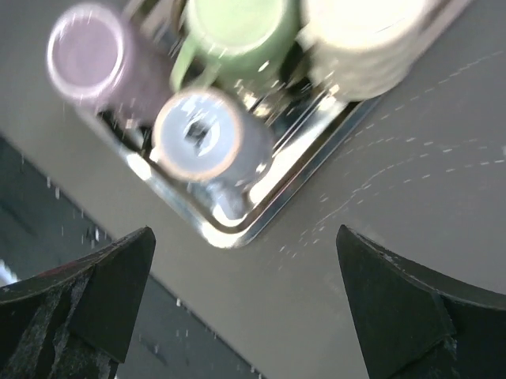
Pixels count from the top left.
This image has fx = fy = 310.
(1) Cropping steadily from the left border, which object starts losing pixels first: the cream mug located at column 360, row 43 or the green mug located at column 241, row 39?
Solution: the green mug
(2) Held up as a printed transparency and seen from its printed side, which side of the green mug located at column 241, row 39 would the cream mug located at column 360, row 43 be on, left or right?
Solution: right
